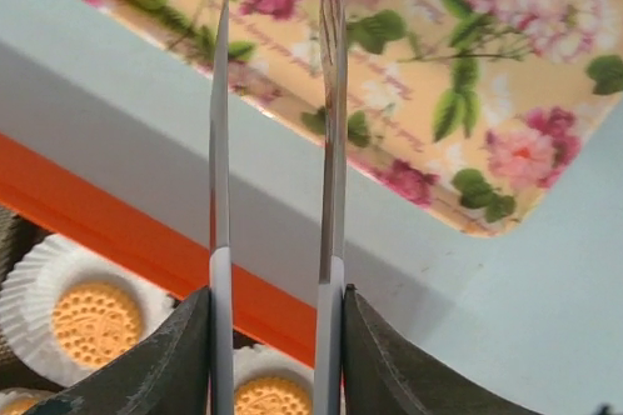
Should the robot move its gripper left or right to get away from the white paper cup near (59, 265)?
right
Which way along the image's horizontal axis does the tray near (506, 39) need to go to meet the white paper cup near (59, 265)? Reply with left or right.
left
